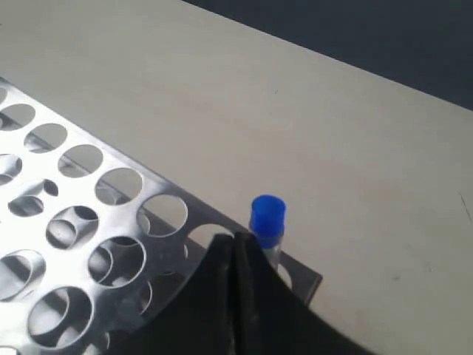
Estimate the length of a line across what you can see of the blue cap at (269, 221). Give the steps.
True span ≈ 1.1 cm
Endpoints: (250, 220), (284, 223)
Span in pixels = √((284 − 250)² + (223 − 220)²) = 34 px
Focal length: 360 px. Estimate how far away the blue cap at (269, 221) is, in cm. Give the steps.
Distance from the camera = focal length × true span ÷ span in pixels = 360 × 1.1 ÷ 34 = 11.6 cm
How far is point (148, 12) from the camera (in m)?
0.471
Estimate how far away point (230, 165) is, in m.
0.297
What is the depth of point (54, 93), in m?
0.346
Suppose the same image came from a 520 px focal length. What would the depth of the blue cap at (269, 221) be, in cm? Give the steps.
Distance from the camera = focal length × true span ÷ span in pixels = 520 × 1.1 ÷ 34 = 16.8 cm
